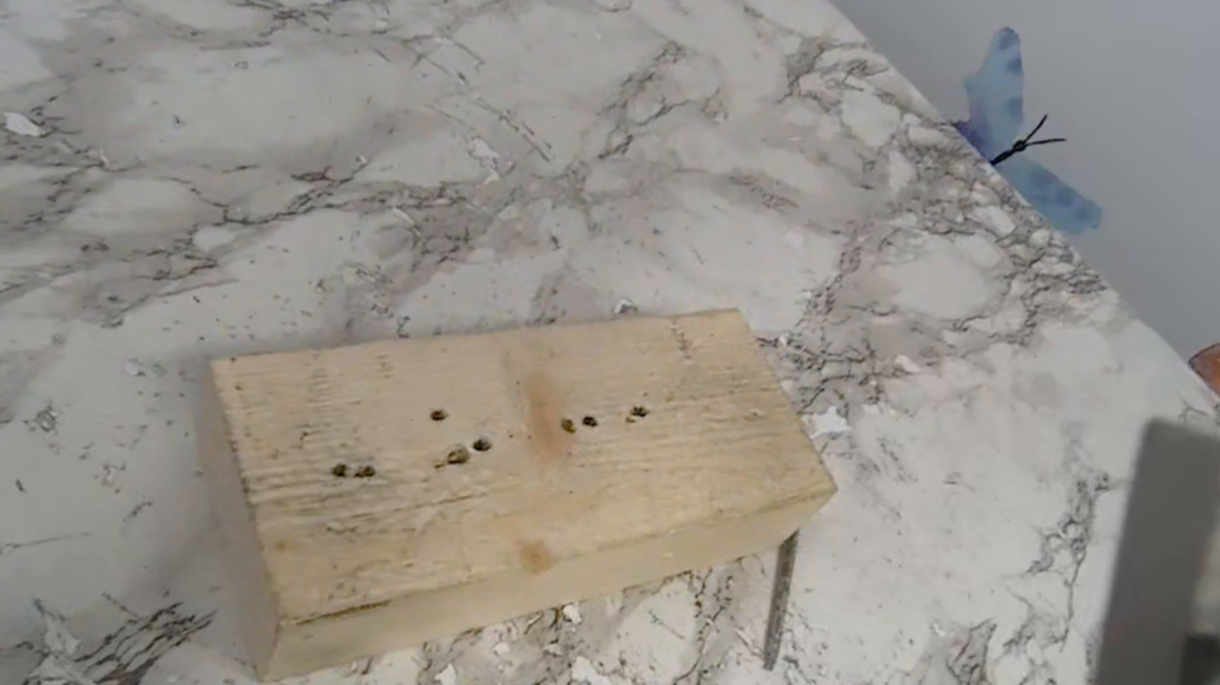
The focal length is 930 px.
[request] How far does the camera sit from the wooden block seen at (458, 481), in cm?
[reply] 27.0
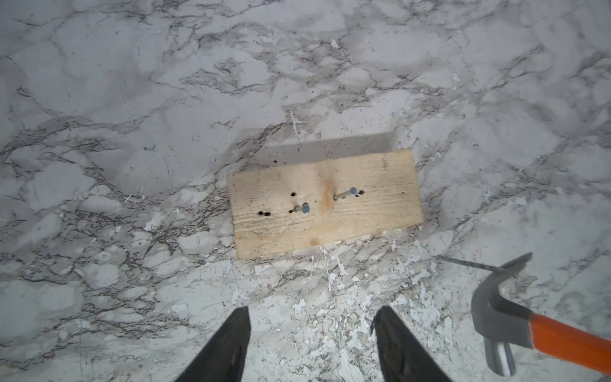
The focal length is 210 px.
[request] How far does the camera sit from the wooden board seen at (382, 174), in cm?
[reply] 23.1
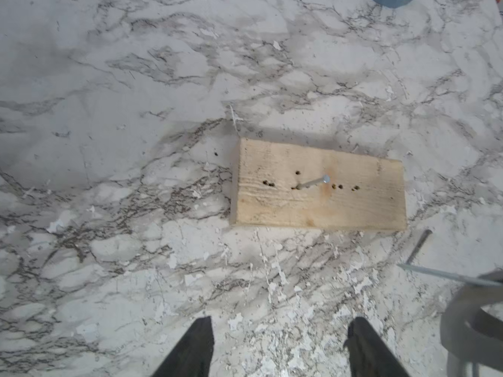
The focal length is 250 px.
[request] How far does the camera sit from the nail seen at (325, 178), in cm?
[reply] 26.9
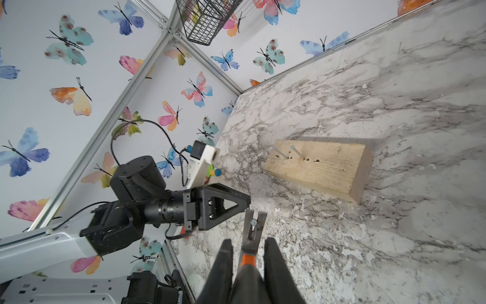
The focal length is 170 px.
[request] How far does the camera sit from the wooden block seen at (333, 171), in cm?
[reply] 27.8
